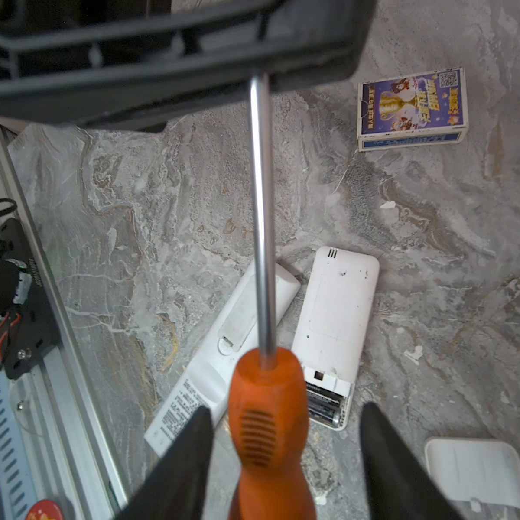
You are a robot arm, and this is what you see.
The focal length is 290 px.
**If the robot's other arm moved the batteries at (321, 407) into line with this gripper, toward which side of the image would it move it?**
left

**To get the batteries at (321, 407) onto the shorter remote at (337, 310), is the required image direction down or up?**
up

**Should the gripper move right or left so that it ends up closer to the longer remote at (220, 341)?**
left

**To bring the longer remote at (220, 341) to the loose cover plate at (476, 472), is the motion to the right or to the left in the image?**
right

